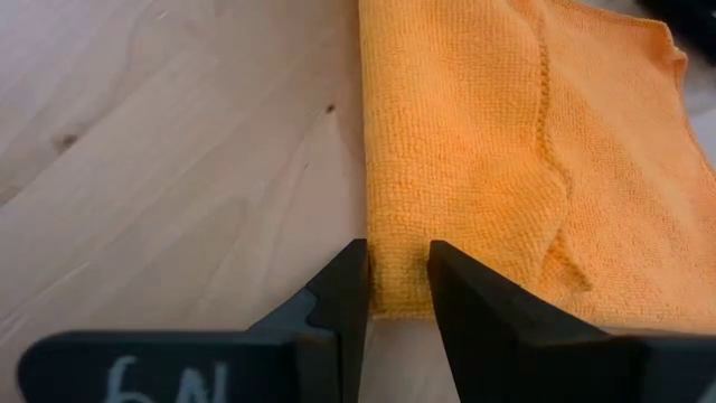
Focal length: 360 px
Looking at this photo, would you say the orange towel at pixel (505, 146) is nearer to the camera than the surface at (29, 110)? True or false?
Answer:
False
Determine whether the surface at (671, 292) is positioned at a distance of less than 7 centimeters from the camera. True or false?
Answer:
False
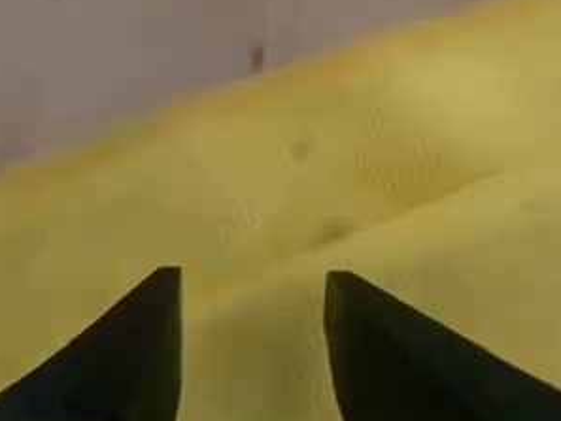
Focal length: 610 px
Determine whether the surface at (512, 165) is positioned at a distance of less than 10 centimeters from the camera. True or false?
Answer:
False
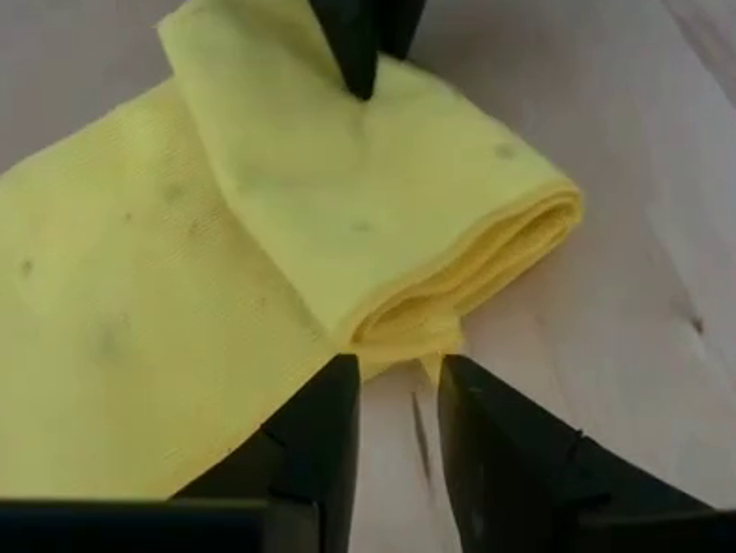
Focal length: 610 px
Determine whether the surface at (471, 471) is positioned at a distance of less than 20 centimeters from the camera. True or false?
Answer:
True
